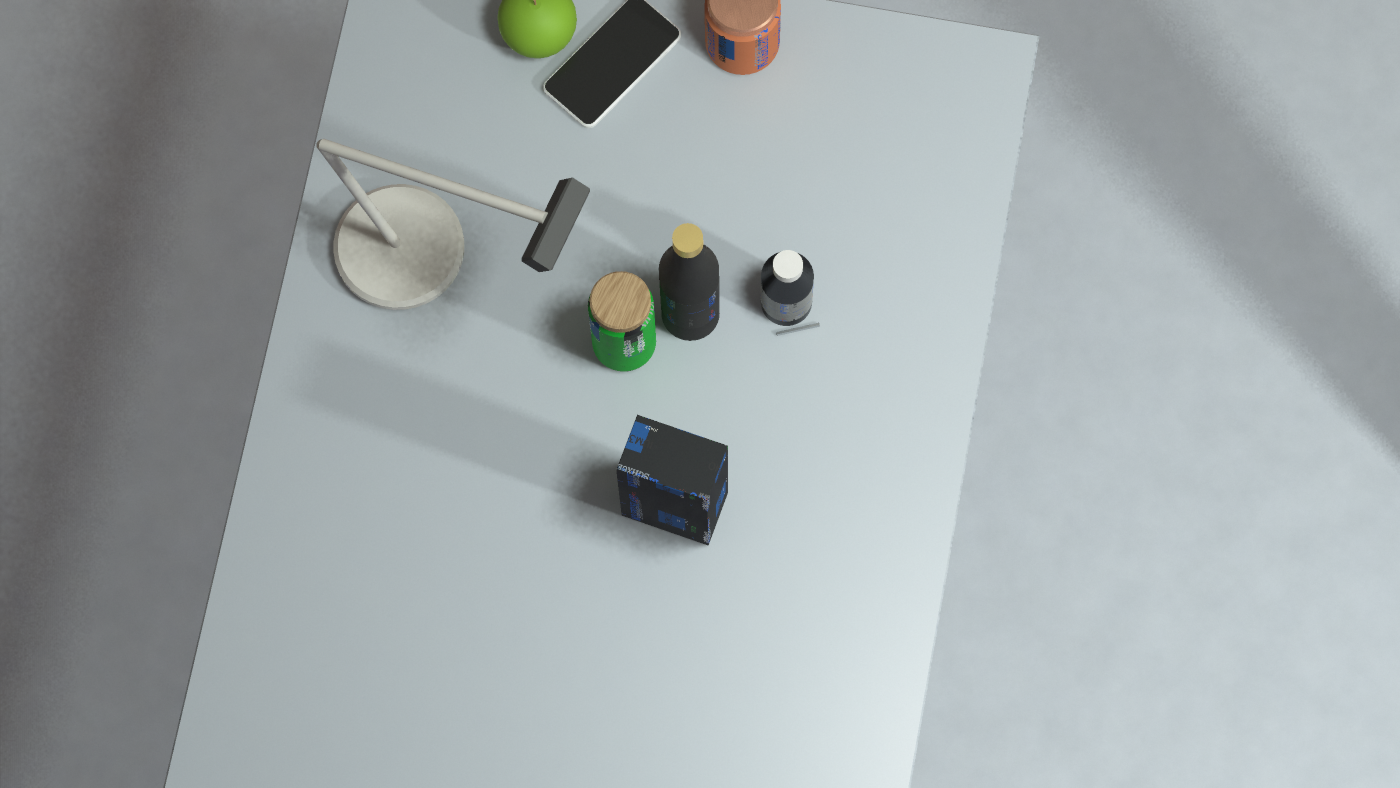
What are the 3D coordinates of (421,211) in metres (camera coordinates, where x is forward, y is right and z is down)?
(3.691, -0.288, -0.188)

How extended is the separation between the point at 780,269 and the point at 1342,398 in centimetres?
117.9

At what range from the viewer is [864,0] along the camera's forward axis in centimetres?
464.8

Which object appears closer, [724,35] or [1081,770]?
[724,35]

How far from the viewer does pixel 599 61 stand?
12.298ft

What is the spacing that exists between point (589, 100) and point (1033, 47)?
1.542 feet

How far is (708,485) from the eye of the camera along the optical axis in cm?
344.3

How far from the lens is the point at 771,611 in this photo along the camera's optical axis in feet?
11.750

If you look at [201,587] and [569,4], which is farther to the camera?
[201,587]

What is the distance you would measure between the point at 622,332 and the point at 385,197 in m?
0.328

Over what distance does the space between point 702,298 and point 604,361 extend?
0.493 feet

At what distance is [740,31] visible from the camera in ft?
11.954

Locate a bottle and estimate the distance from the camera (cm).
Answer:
[787,288], 358.1 cm

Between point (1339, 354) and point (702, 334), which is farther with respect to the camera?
point (1339, 354)

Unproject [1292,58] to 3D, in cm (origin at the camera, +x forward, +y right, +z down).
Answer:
(461.9, 76.6, -43.4)

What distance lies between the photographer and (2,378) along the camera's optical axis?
4508 mm

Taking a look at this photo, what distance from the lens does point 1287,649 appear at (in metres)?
4.390

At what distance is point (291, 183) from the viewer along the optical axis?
15.031ft
